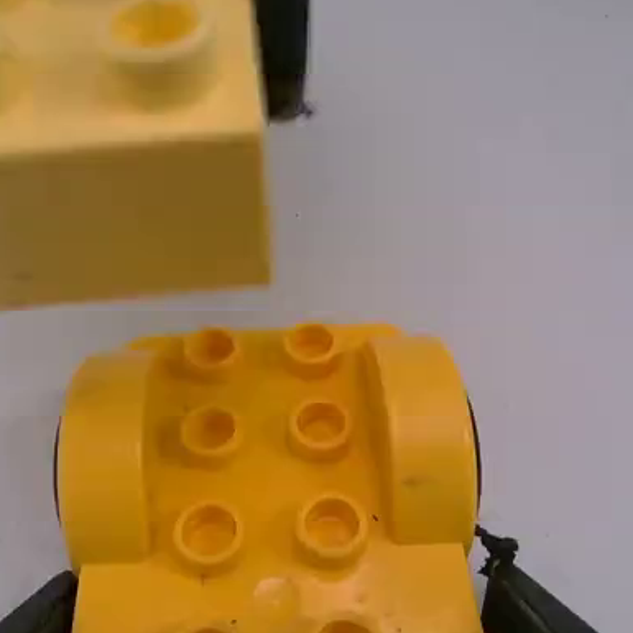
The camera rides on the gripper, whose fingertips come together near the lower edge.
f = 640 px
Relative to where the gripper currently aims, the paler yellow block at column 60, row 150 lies 1.8cm to the left and 6.6cm up.
